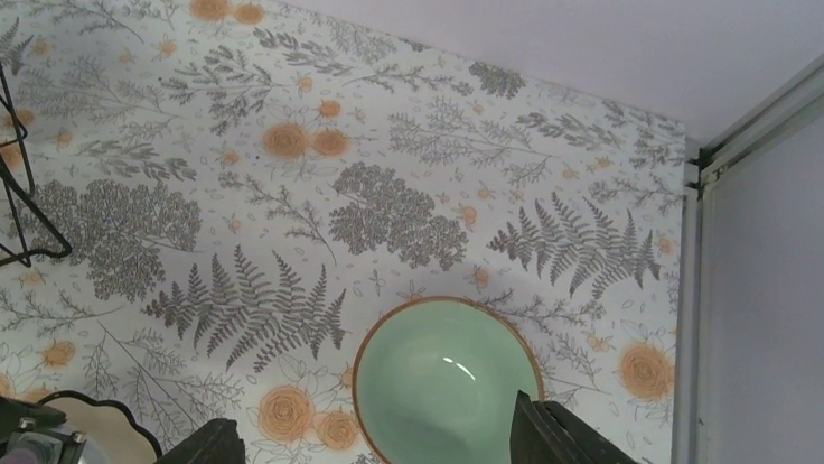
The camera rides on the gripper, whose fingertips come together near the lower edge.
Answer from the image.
Operator: Quick one: depth of the small round bowl at (445,364), in centimeters?
Robot: It's 34.1 cm away.
Operator: Determine if the small round bowl at (445,364) is positioned left of the end effector. (Y/N)
Robot: N
